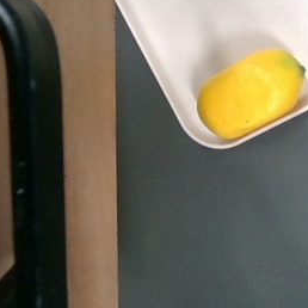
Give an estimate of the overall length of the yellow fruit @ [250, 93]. 0.081m.
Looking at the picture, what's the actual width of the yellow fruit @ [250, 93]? 0.048m.
